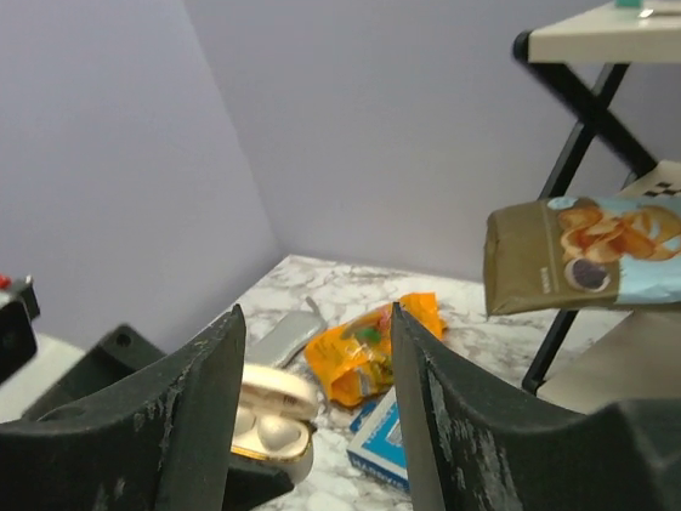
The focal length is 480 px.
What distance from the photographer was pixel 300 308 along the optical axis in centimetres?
90.3

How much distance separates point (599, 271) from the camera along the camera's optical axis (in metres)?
0.362

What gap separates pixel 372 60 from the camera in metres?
0.731

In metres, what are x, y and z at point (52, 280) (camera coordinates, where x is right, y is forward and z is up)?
(-0.447, 0.729, -0.040)

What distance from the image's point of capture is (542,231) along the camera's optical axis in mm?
425

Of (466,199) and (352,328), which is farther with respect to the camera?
(466,199)

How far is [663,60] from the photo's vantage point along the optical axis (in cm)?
30.0

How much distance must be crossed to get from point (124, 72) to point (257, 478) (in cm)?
77.8

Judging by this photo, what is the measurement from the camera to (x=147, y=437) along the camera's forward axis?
72 millimetres

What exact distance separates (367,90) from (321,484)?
58.0 cm

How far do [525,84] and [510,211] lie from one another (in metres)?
0.246

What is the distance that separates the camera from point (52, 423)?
6.9 cm

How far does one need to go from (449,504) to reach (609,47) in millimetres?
351

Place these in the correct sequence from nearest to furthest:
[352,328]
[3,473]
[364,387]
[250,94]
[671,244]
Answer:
[3,473]
[671,244]
[364,387]
[352,328]
[250,94]

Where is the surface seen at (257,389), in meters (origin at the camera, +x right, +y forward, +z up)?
(-0.037, 0.215, -0.061)

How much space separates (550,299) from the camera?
1.139ft

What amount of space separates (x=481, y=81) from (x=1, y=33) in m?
0.661

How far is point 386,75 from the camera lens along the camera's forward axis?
2.402 feet

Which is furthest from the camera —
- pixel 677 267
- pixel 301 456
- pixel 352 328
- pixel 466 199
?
pixel 466 199

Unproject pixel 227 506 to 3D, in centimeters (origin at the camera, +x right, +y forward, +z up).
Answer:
(-5.2, 21.4, -11.4)

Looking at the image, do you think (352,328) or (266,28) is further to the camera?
(266,28)

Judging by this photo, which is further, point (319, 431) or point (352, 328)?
point (352, 328)

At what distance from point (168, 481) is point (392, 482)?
51.4cm
